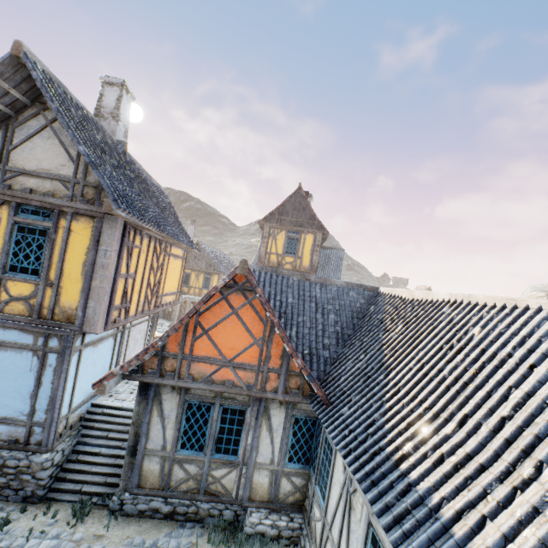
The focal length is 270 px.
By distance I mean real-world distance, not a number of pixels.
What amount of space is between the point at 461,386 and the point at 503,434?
2.99ft

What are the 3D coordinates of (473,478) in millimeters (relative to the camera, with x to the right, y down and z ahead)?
(2166, 2213, 2969)

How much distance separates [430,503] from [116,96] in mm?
13672

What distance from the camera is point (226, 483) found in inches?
270

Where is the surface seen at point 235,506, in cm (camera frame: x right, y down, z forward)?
(-97, 576, 679)

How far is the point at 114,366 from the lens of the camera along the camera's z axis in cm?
955

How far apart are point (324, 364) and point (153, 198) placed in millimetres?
9454

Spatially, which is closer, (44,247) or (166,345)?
(166,345)

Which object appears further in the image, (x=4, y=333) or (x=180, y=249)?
(x=180, y=249)

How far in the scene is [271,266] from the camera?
19.1 m

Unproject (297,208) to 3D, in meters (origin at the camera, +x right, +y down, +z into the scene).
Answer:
(1.66, -4.62, 19.31)

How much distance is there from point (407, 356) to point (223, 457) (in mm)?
5109

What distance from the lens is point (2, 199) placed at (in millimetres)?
6664

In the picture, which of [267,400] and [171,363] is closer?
[171,363]

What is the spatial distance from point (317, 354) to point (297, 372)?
1.09 meters

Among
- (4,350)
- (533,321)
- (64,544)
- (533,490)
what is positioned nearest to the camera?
(533,490)

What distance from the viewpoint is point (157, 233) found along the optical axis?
8.71 meters

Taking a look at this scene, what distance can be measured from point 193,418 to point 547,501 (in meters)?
6.41

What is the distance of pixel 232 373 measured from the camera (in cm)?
639

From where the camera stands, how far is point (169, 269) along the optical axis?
11938 mm

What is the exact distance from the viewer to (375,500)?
344cm

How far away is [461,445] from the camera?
3.36 metres

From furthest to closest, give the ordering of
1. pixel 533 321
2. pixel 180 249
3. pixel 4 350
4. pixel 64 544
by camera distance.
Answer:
pixel 180 249 > pixel 4 350 > pixel 64 544 > pixel 533 321
